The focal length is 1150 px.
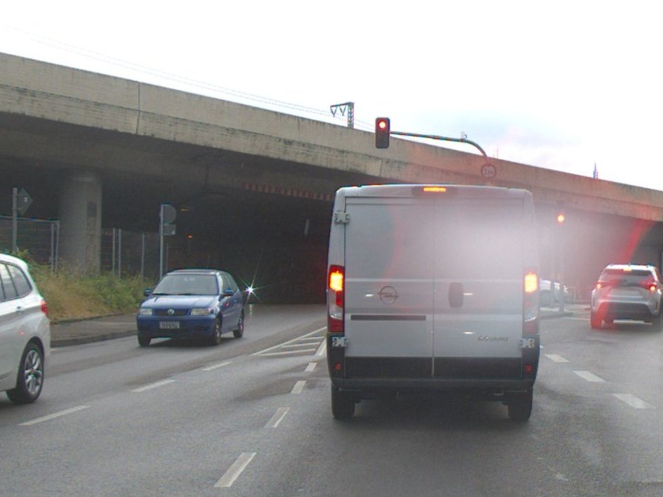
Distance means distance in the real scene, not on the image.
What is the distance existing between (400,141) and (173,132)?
12.5 m

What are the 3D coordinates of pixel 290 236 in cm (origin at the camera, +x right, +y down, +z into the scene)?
(-269, -80, 7744)

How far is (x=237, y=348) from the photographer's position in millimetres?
20681

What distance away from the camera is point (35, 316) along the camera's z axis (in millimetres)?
13062

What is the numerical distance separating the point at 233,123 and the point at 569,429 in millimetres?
34306

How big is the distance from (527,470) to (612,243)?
69482 mm

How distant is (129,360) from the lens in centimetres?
1819

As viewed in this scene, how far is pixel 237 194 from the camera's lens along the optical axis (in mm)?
50716

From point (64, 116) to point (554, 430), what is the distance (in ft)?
101

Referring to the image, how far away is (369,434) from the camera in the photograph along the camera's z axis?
10.3 meters

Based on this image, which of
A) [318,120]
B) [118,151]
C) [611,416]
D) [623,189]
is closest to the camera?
[611,416]

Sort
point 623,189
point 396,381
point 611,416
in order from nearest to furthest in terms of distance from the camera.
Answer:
point 396,381 < point 611,416 < point 623,189

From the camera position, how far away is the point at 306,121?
4655cm

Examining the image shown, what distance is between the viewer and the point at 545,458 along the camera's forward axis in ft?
29.0

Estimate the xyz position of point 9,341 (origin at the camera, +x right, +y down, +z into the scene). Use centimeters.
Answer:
(-334, 93, 1227)

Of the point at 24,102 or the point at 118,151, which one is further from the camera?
the point at 118,151

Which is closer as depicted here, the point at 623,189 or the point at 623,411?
the point at 623,411

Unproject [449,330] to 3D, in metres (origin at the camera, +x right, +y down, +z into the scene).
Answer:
(1.10, 0.74, 10.76)

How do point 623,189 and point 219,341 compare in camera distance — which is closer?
point 219,341

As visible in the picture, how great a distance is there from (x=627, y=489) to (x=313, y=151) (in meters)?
39.5

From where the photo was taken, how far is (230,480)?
7.99 metres

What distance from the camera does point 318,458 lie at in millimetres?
8945

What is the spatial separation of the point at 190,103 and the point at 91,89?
13.8ft
